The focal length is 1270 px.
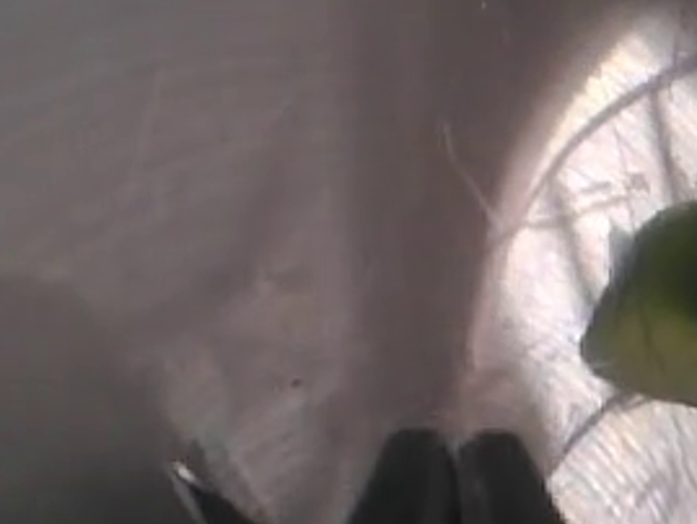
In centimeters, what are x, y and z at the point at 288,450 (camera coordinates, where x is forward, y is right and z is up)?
(14.4, -0.6, -2.1)

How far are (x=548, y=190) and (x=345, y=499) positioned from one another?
0.053m

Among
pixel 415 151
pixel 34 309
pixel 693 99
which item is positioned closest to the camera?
pixel 34 309

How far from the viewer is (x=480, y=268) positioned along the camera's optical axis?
164 millimetres

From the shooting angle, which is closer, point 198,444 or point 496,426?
point 198,444

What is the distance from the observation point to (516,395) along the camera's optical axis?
0.165m

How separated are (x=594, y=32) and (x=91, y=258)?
0.087 metres

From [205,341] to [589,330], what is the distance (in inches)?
2.36

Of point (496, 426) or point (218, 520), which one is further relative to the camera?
point (496, 426)

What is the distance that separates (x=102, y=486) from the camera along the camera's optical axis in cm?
13.0

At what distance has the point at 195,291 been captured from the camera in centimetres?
13.9

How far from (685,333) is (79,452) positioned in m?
0.095

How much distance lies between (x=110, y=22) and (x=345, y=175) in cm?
3.3

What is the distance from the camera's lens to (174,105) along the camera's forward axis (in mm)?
142

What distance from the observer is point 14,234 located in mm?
129

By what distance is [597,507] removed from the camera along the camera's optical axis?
0.171 metres

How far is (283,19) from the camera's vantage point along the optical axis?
152mm

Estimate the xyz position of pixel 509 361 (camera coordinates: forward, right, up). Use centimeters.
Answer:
(16.5, 2.1, -1.3)

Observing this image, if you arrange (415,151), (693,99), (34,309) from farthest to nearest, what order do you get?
(693,99) > (415,151) > (34,309)

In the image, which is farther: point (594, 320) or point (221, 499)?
point (594, 320)

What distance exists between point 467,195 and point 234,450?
0.154ft

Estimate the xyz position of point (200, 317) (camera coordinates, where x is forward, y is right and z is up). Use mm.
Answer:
(139, -16, -6)

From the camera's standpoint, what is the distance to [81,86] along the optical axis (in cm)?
13.7
